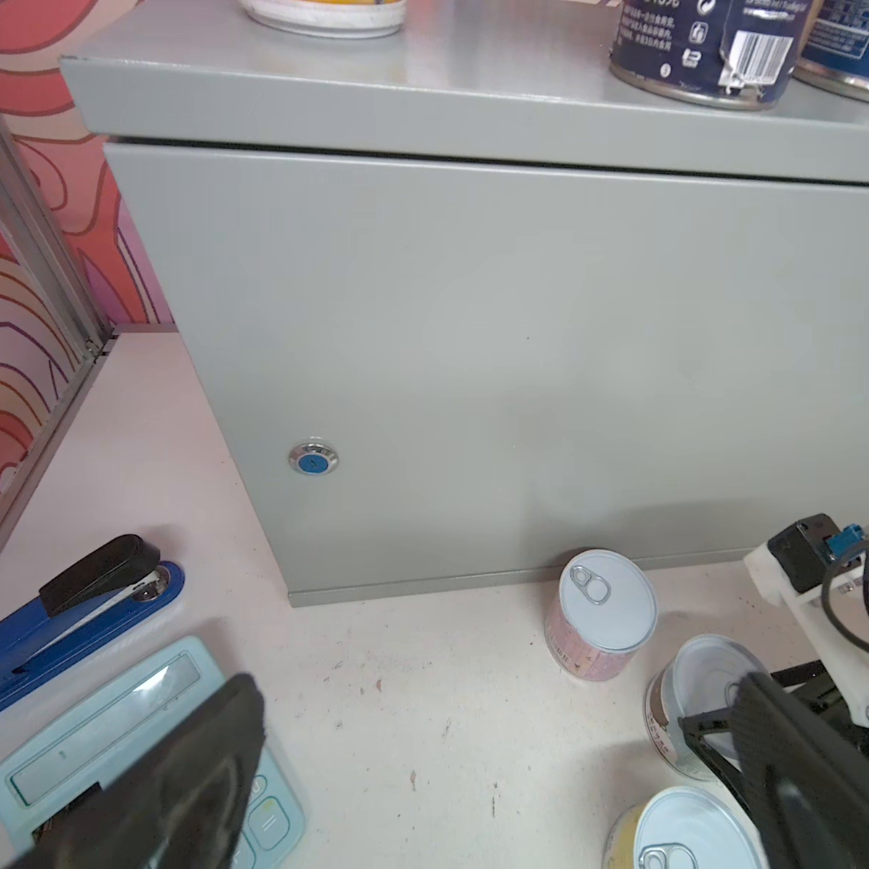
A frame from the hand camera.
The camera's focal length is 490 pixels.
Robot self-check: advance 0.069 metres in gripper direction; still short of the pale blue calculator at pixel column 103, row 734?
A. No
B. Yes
B. Yes
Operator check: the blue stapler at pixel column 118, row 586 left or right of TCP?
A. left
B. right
A. left
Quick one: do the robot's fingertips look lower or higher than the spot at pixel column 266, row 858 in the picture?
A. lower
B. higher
B. higher
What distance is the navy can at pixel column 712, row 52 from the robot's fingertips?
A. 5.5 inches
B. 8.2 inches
B. 8.2 inches
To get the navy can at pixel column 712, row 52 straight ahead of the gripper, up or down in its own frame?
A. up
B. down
A. up
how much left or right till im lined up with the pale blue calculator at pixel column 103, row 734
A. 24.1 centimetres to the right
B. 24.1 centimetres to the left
B. 24.1 centimetres to the left
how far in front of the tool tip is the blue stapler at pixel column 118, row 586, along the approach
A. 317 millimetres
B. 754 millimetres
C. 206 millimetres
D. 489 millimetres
C. 206 millimetres
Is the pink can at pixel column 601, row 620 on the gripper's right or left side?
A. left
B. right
B. right
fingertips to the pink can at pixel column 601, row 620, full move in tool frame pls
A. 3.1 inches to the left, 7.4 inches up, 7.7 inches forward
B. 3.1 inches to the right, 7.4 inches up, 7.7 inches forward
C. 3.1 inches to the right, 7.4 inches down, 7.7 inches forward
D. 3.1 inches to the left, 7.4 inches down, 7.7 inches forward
C. 3.1 inches to the right, 7.4 inches down, 7.7 inches forward
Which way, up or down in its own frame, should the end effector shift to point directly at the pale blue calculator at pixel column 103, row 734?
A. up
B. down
B. down
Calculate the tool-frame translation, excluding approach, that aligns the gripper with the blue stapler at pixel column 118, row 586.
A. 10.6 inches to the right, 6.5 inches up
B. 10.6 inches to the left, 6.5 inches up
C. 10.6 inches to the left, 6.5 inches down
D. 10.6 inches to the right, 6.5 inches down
C. 10.6 inches to the left, 6.5 inches down
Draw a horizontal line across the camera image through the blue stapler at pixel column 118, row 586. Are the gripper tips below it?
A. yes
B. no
A. yes
